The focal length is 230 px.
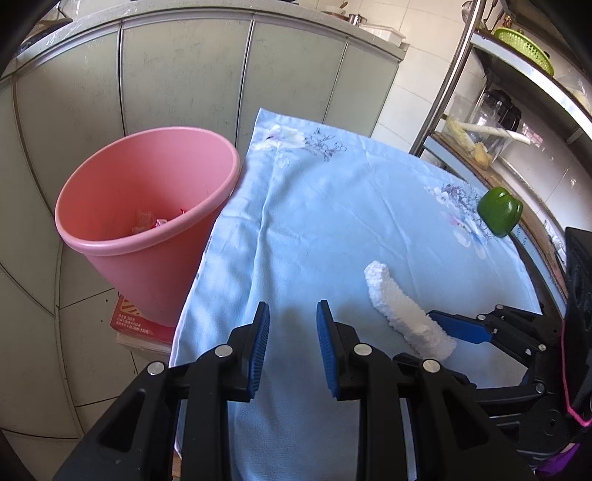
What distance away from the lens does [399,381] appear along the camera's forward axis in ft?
0.21

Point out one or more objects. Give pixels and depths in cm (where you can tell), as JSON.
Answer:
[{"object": "pink bin", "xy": [148, 207], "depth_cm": 32.3}, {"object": "red box", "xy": [137, 322], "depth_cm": 30.9}, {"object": "green pepper", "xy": [500, 217]}]

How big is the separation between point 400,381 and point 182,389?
0.08 m

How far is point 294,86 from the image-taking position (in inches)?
27.03

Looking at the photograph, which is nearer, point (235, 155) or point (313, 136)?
point (235, 155)

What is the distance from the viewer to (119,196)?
0.27 metres

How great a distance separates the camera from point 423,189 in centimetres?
31.4

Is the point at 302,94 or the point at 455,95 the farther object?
the point at 302,94

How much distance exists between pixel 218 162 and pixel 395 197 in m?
0.23

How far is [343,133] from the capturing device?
0.34 meters

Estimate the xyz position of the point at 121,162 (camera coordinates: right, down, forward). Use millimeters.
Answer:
(-248, -128, 242)

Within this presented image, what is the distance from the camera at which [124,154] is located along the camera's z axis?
0.24 meters

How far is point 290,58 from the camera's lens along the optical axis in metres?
0.58

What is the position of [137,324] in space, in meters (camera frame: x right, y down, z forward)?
(-0.264, 0.123, 0.307)

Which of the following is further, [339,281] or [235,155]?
[235,155]

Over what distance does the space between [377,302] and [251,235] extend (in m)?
0.11

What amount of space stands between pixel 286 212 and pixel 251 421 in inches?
6.67

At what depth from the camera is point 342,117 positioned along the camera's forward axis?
92.0cm
